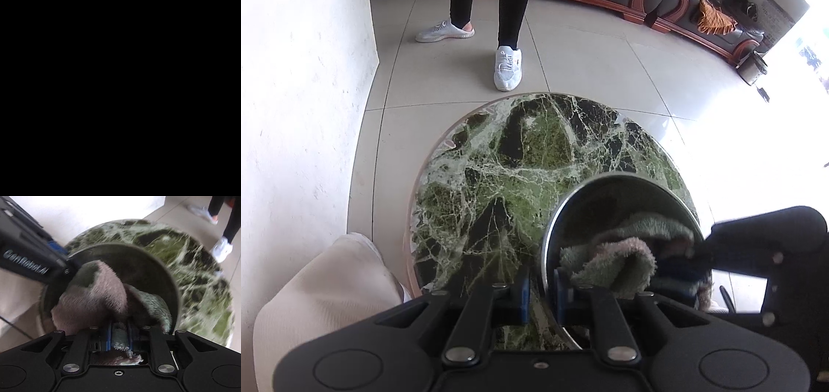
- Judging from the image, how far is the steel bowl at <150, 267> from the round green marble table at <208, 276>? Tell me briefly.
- About 5.6 in.
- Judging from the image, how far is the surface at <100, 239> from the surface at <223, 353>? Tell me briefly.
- About 9.6 in.
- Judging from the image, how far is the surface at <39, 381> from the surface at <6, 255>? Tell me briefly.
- About 2.5 in.
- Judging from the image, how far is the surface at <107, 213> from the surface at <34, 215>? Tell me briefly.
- About 15.1 in.
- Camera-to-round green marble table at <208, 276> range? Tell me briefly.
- Looks like 9.1 in.
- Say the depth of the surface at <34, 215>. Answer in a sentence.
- It's roughly 16.9 in from the lens.
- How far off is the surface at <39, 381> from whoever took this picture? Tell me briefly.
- Roughly 1.8 in.
